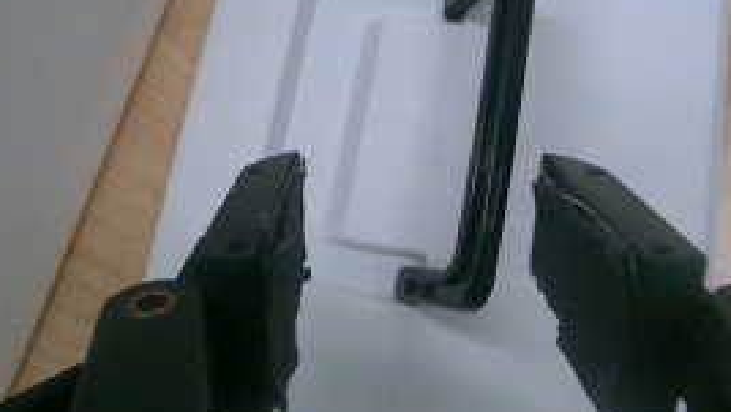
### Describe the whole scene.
Two dark gripper jaws with worn inner pads reach in from the lower left and lower right. Between them is a glossy black handle-shaped bar with bent ends, over a white surface that has a raised rectangular area. Light wood-grain shows at the left, next to a pale grey area.

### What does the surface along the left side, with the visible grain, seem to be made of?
It seems to be made of wood or a wood-look laminate.

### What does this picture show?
A black gripper's two jaws are open on either side of a glossy black handle-shaped bar lying over a white surface.

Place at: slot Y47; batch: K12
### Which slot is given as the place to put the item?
The item should go in slot Y47.

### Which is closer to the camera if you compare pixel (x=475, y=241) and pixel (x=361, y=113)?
pixel (x=475, y=241)

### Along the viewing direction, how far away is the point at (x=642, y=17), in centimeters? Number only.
18.9

